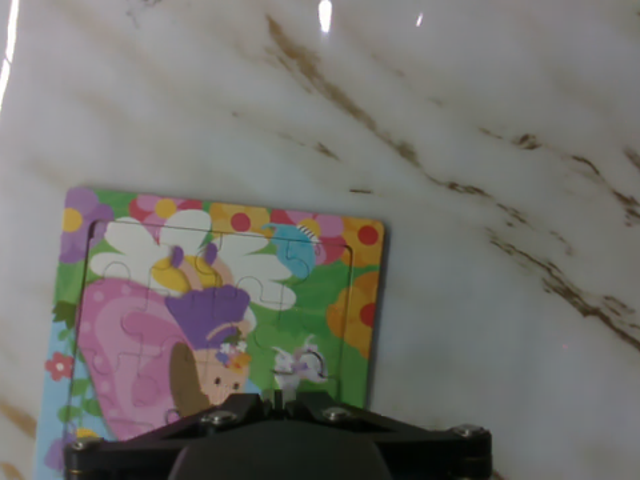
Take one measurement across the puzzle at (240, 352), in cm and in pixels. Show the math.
Actual span ≈ 14.5 cm
Opposite edges: (52, 332), (366, 366)
Apparent span = √((366 − 52)² + (366 − 332)²) = 316 px
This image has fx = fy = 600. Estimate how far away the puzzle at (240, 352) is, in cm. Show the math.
Distance = focal length × actual span / apparent span = 600 × 14.5 / 316 = 27.5 cm
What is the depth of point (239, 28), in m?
0.276
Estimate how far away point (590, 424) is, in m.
0.267
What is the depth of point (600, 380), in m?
0.267
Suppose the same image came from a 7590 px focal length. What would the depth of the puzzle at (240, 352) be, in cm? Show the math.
Distance = focal length × actual span / apparent span = 7590 × 14.5 / 316 = 348.3 cm
